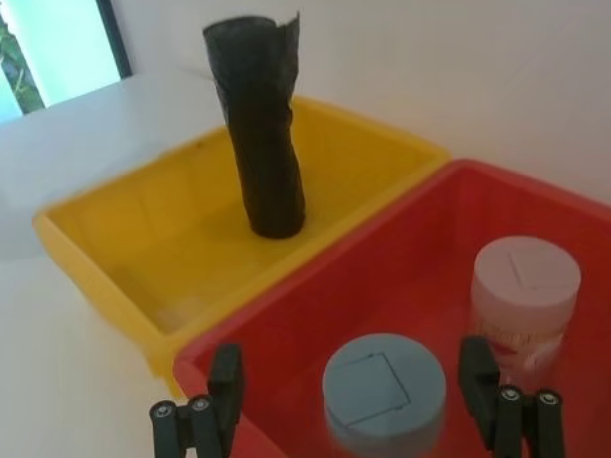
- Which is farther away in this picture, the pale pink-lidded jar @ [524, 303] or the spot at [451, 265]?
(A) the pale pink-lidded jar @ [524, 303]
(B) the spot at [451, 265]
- (B) the spot at [451, 265]
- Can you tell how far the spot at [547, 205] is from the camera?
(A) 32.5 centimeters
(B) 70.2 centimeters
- (A) 32.5 centimeters
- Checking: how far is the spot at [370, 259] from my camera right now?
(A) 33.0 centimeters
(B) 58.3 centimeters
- (A) 33.0 centimeters
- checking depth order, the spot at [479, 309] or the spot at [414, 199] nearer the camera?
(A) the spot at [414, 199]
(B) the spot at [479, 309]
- (B) the spot at [479, 309]
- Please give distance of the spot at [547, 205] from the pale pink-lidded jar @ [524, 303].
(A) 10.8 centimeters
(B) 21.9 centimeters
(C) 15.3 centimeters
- (A) 10.8 centimeters
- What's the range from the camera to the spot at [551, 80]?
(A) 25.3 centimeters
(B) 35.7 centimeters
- (B) 35.7 centimeters
